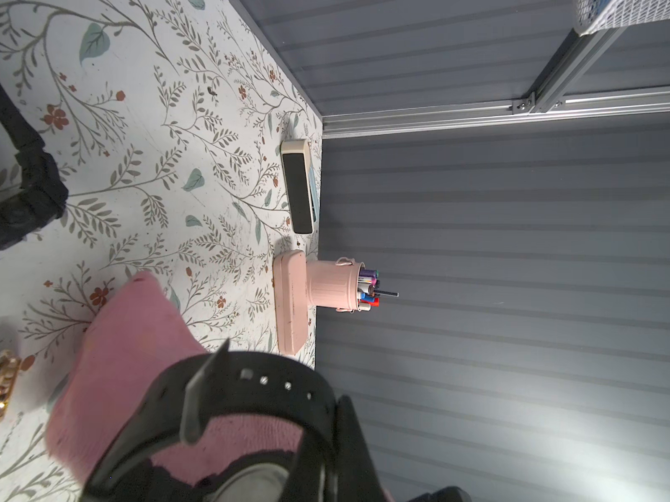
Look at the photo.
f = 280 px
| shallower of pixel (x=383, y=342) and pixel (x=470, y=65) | Pixel (x=470, y=65). |
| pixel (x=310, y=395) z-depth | 81 millimetres. |
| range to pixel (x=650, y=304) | 545 millimetres. |
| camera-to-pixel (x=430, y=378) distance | 652 millimetres. |
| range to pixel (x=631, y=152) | 554 millimetres. |
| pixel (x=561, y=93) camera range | 504 millimetres. |
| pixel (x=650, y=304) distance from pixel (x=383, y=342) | 511 millimetres. |
